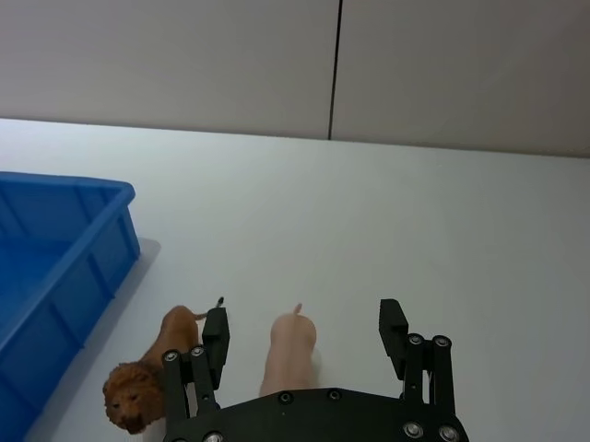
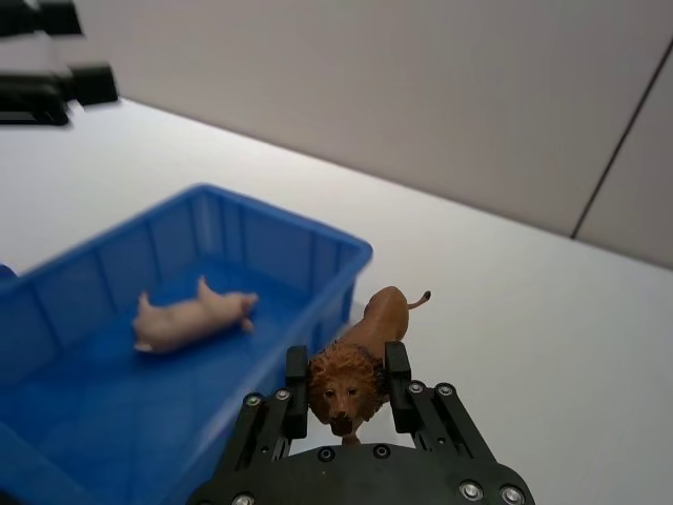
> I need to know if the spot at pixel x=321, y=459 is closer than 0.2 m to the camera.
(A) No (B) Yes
(B) Yes
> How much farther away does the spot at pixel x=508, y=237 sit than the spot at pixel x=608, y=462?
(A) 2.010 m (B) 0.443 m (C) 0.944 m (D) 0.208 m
(D) 0.208 m
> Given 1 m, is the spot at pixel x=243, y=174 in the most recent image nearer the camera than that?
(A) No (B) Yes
(B) Yes
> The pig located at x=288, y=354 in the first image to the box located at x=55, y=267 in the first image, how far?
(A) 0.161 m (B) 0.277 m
(A) 0.161 m
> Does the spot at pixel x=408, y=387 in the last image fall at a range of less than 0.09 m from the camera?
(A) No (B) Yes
(A) No
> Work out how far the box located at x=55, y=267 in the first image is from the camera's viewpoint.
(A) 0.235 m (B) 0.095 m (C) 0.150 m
(A) 0.235 m
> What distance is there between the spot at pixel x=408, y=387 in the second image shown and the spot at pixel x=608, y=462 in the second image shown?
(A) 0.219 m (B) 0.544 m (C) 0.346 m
(A) 0.219 m
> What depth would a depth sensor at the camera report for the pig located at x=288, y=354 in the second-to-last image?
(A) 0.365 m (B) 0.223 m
(B) 0.223 m
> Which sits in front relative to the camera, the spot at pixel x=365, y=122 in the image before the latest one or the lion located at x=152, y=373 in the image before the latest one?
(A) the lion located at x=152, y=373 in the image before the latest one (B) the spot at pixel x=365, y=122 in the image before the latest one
(A) the lion located at x=152, y=373 in the image before the latest one
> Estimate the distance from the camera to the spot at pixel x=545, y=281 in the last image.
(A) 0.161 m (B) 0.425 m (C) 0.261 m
(B) 0.425 m
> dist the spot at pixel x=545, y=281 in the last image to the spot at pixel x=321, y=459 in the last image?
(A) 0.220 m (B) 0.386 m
(B) 0.386 m
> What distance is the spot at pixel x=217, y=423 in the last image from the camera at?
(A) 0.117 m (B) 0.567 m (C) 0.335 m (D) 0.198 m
(D) 0.198 m
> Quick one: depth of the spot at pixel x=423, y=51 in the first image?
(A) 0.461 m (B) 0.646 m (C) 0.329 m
(A) 0.461 m
